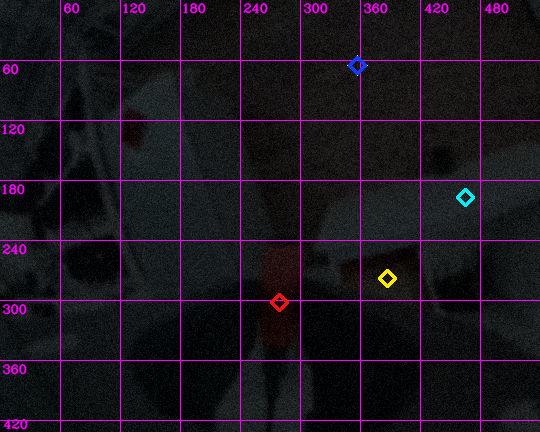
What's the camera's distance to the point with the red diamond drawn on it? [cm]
11.4 cm

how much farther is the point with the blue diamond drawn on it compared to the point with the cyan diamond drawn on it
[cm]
35.6 cm

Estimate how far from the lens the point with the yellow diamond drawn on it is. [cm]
73.3 cm

